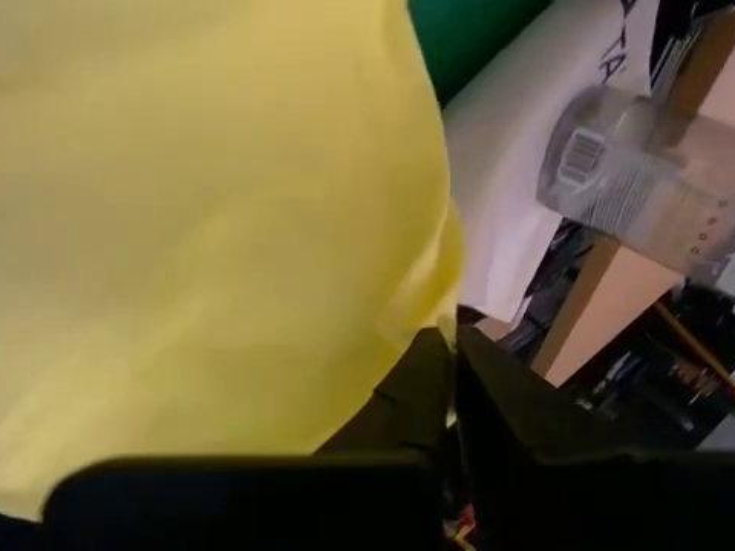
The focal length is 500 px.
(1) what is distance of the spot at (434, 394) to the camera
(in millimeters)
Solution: About 72 millimeters.
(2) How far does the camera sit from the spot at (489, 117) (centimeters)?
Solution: Its depth is about 21 centimeters.
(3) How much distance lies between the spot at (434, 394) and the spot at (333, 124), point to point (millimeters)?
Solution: 125 millimeters or so.
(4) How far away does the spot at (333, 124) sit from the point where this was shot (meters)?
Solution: Around 0.17 meters.
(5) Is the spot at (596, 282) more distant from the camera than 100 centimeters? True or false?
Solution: False
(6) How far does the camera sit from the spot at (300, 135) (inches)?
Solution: I'd say 7 inches.
